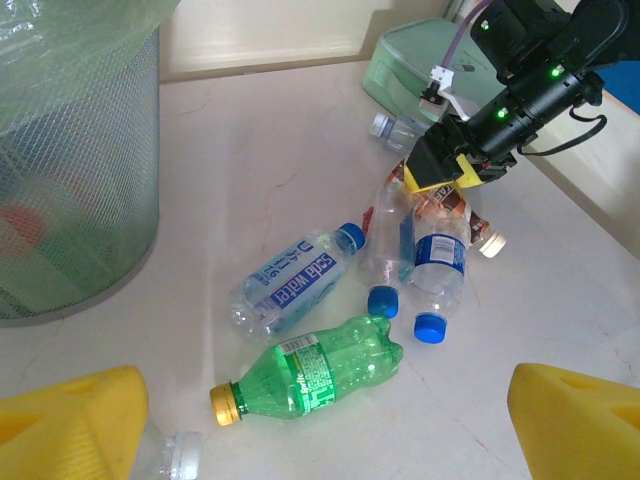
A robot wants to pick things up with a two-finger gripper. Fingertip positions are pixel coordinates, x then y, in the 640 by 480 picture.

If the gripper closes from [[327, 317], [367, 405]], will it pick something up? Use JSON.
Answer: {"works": true}

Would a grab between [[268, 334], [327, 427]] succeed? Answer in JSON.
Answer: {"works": false, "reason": "blocked"}

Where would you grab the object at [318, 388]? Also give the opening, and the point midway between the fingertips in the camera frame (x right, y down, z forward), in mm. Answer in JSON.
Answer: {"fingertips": [[313, 327], [328, 422]], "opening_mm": 81, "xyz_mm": [0, 113, 335]}

